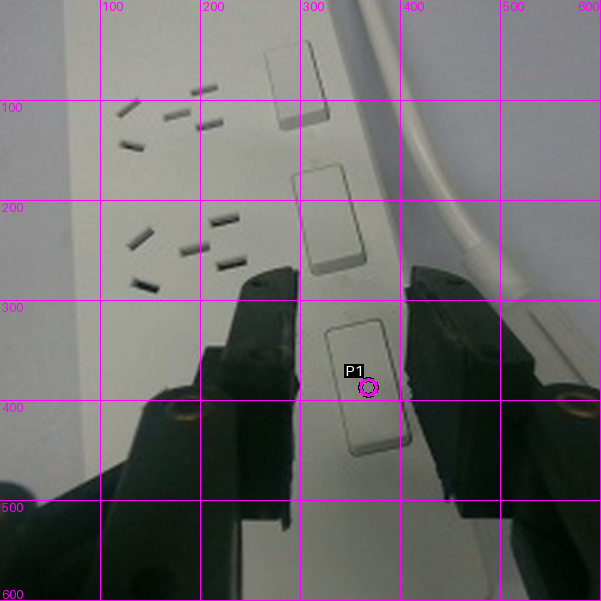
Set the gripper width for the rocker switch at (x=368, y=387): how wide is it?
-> 0.5 inches
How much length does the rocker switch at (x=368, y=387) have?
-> 1.2 inches
